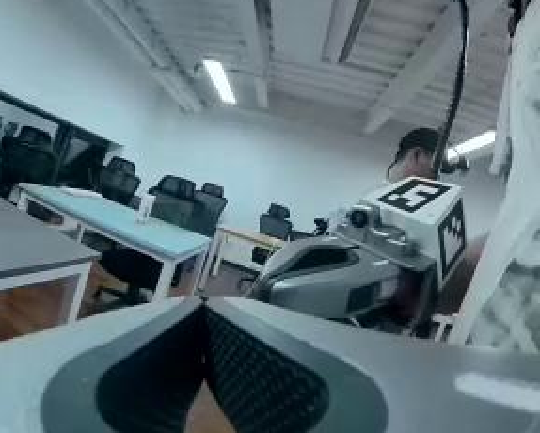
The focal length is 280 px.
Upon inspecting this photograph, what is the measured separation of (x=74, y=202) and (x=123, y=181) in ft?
3.861

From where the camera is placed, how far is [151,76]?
3.272 m

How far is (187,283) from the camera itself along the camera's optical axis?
1995 mm

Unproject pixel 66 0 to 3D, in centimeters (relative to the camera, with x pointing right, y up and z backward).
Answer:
(-165.2, 182.0, -155.1)

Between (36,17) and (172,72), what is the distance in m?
1.557

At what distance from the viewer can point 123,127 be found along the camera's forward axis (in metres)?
3.117

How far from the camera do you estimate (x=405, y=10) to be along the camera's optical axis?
174.5 centimetres

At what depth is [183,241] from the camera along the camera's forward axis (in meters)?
1.497

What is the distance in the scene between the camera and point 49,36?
1.576 meters

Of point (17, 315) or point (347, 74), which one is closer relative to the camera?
point (17, 315)

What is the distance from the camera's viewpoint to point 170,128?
374.1 centimetres

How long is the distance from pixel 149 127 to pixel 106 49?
1.500 metres

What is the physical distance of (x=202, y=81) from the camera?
340.0cm

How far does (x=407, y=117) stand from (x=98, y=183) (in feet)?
12.354

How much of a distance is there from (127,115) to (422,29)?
3281 millimetres

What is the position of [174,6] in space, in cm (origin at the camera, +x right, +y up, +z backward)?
(-78.6, 189.3, -201.8)

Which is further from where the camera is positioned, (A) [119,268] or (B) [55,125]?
(B) [55,125]

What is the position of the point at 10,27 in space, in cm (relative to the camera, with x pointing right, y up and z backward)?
(-183.5, 134.3, -119.9)

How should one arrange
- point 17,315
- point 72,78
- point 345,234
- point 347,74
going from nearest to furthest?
point 345,234 → point 17,315 → point 72,78 → point 347,74

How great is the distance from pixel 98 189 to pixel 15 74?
1.331 m

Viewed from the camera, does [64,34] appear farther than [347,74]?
No

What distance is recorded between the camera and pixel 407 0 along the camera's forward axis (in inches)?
64.73

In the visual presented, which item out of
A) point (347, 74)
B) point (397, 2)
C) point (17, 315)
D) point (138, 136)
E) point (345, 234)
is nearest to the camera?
point (345, 234)
